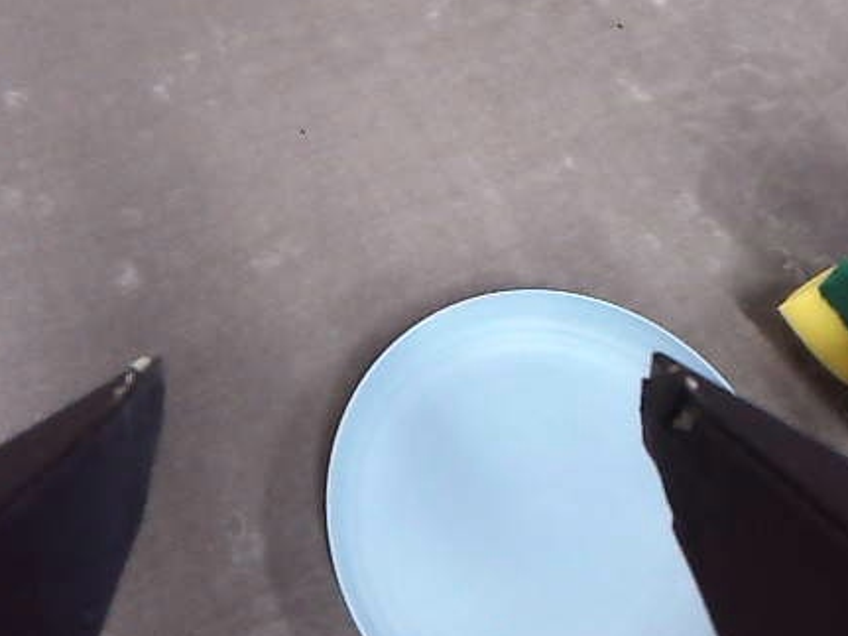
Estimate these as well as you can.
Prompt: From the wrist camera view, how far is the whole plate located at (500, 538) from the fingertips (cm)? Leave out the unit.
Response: 29.2

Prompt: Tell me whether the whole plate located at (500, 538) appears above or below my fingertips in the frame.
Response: below

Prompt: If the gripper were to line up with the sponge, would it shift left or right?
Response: right

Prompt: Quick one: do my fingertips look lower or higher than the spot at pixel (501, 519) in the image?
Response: higher

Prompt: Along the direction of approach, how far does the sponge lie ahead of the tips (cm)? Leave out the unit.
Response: 26.7

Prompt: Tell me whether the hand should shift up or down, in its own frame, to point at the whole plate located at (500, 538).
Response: down

